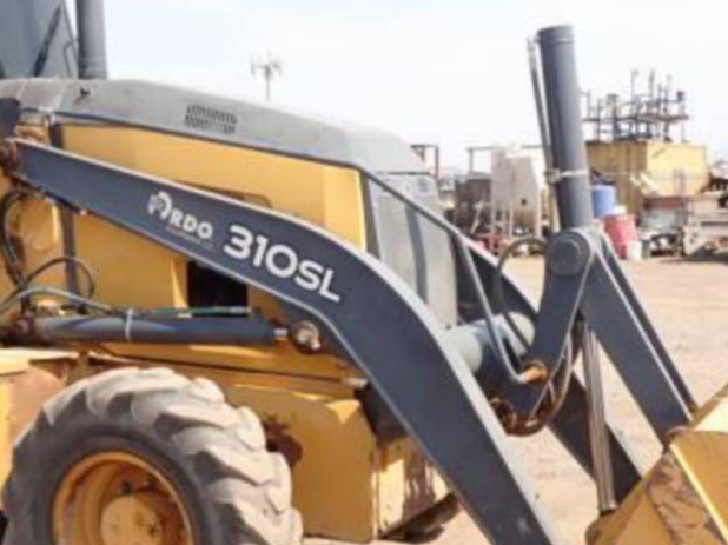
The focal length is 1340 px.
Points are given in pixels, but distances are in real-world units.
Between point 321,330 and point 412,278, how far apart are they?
0.66m

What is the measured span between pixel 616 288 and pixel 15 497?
2219 mm

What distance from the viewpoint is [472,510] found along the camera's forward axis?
4207mm

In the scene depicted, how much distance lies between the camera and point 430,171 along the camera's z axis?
18.3 ft

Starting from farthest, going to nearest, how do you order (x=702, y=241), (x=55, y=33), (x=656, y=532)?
(x=702, y=241) > (x=55, y=33) > (x=656, y=532)

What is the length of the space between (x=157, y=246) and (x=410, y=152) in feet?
3.80

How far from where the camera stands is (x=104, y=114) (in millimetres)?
5013

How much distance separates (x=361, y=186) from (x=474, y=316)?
924 millimetres

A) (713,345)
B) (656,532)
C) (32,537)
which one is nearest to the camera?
(656,532)

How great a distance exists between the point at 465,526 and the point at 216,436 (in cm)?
247

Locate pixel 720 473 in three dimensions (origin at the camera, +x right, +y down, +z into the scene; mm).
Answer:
(901, 517, 3549)

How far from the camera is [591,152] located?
34994 mm

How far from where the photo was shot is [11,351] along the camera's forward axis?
16.2 feet

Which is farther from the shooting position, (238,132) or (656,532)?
(238,132)

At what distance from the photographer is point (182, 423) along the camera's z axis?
4098 mm

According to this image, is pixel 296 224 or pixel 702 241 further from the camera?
pixel 702 241

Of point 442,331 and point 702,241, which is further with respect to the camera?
point 702,241

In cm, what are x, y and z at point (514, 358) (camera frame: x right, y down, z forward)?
(56, 33, 521)

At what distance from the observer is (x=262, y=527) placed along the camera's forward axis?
4.02 meters

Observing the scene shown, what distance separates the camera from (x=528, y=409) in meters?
4.91

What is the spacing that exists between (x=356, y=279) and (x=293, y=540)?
0.88 meters

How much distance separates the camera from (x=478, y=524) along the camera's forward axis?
13.9ft

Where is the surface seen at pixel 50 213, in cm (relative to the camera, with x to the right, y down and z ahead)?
(-121, -23, 507)
